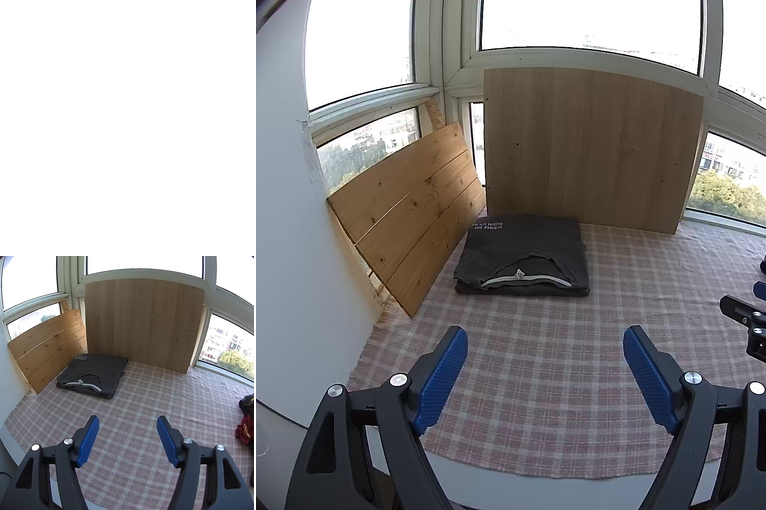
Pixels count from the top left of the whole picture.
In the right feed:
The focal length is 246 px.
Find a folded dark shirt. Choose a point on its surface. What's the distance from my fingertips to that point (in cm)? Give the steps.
Where the fingertips would meet: pixel (545, 325), depth ≈ 13.1 cm
Folded dark shirt: pixel (524, 256), depth ≈ 56.7 cm
Forward = object depth − fingertip depth = 56.7 − 13.1 = 43.6 cm
Right of the fingertips ≈ -5.1 cm
Down from the fingertips ≈ -4.5 cm
Total distance = √(forward² + right² + down²) = √(43.6² + (-5.1)² + (-4.5)²) = 44.1 cm
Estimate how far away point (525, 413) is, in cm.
34.4
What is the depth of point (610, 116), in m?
0.554
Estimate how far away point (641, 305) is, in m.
0.516
